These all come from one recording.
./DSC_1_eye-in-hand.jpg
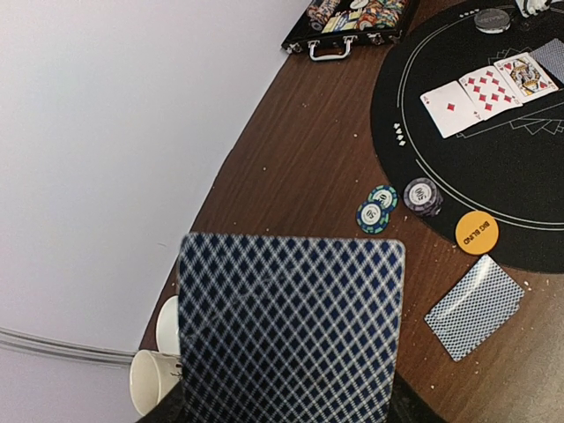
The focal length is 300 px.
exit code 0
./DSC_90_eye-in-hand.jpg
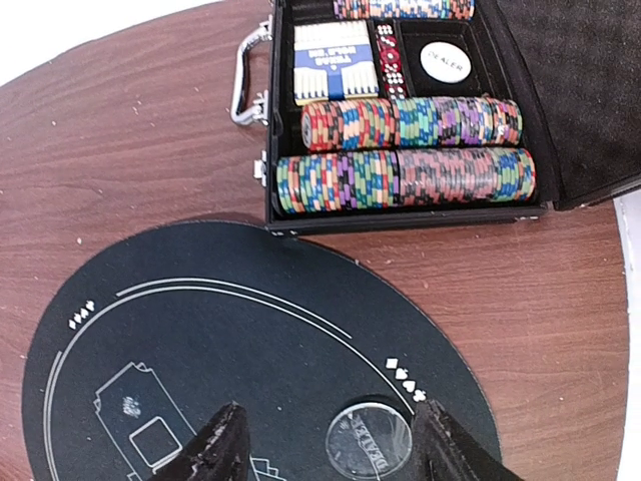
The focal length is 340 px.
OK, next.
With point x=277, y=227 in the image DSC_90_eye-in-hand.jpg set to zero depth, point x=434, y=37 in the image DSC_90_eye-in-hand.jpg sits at 5.2 cm.
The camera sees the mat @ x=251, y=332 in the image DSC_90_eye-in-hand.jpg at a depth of 24.1 cm.
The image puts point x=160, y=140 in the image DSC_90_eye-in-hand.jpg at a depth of 28.7 cm.
